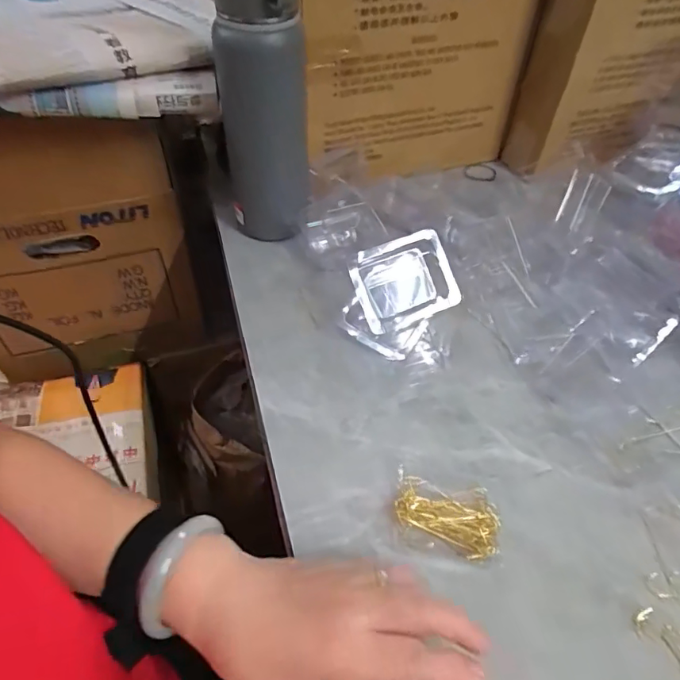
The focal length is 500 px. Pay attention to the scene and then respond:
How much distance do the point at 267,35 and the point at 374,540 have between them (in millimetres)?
412

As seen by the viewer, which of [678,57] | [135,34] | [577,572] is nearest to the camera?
[577,572]

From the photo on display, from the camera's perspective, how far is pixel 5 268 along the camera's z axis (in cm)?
66.1

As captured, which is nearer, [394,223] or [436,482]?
[436,482]

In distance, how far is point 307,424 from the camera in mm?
414

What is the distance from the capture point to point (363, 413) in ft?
1.384

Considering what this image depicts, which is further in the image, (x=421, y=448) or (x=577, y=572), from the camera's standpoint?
(x=421, y=448)

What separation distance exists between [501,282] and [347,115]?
0.261 meters

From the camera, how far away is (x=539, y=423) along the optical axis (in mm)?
419

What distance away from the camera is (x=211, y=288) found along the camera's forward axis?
3.791ft

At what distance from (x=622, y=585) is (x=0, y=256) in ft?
2.467

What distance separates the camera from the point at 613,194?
53.7 cm

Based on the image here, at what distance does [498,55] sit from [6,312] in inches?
29.12

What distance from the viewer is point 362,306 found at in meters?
0.470

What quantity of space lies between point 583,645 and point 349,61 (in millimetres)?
546

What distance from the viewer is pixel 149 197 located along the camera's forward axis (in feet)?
2.100

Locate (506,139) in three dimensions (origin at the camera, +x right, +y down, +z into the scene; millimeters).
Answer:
(226, -273, 662)

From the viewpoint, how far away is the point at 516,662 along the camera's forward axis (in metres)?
0.312

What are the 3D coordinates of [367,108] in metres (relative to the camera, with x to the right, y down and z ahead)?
(0.033, -0.272, 0.569)

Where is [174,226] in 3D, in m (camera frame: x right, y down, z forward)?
(-0.230, -0.160, 0.689)

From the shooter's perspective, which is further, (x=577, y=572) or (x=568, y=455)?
(x=568, y=455)

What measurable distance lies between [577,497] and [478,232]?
0.953 ft

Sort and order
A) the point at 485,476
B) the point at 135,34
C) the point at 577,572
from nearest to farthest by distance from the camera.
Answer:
1. the point at 577,572
2. the point at 485,476
3. the point at 135,34
